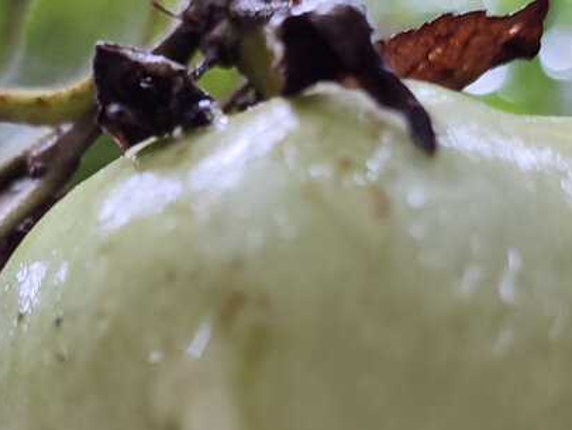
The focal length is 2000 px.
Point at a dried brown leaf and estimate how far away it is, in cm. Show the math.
Position in the image: (467, 43)
Opposite edges: (390, 64), (543, 23)
Size in the image = √((543 - 390)² + (64 - 23)²) = 158 px
Real size ≈ 1.2 cm
Distance = focal length × real size / size in the image = 2000 × 1.2 / 158 = 15.2 cm
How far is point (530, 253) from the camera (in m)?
0.13
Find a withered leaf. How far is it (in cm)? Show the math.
Position in the image: (344, 57)
Opposite edges: (289, 9), (436, 136)
Size in the image = √((436 - 289)² + (136 - 9)²) = 194 px
Real size ≈ 1.3 cm
Distance = focal length × real size / size in the image = 2000 × 1.3 / 194 = 13.4 cm
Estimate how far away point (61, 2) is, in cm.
20.4
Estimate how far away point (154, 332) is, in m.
0.13
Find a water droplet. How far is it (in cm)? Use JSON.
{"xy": [202, 405], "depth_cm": 12.9}
